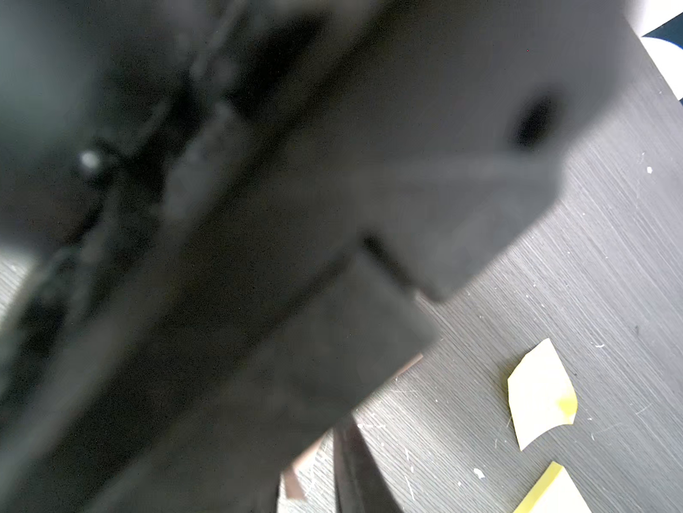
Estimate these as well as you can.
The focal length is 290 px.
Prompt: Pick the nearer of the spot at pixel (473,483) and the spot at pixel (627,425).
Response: the spot at pixel (473,483)

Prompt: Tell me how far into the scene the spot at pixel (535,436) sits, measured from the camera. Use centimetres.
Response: 30.3 centimeters

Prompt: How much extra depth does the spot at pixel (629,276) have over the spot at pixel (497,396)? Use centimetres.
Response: 6.8 centimeters

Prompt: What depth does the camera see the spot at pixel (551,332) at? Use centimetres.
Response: 31.8 centimeters

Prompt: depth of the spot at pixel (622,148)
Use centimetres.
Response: 36.9 centimeters

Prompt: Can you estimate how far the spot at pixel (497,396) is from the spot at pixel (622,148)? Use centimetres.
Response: 30.8 centimeters

